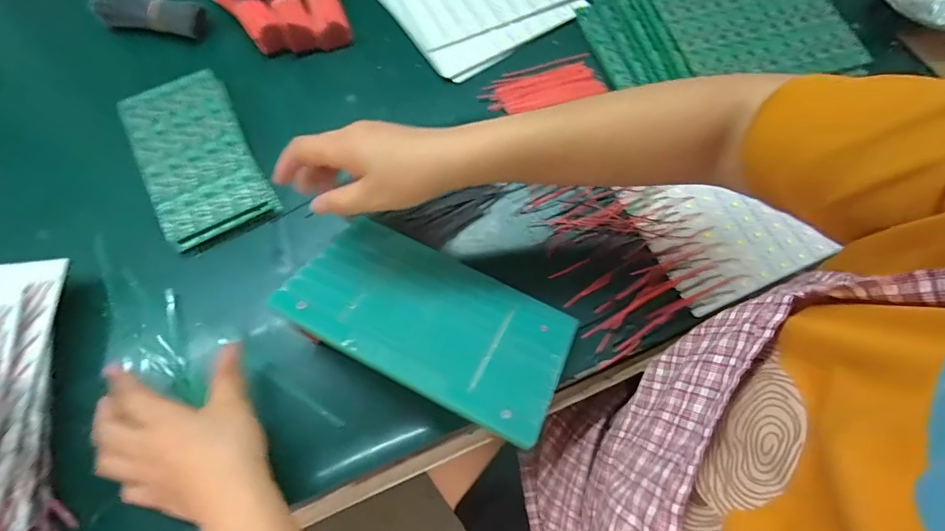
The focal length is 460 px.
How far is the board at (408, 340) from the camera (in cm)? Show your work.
Edge pixels: (286, 279), (547, 414)
Real size ≈ 25.5 cm
Size in the image = √((547 - 286)² + (414 - 279)²) = 294 px
Distance = focal length · real size / size in the image = 460 · 25.5 / 294 = 39.9 cm
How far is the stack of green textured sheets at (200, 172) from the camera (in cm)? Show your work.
Edge pixels: (161, 85), (228, 233)
Real size ≈ 17.1 cm
Size in the image = √((228 - 161)² + (233 - 85)²) = 162 px
Distance = focal length · real size / size in the image = 460 · 17.1 / 162 = 48.6 cm
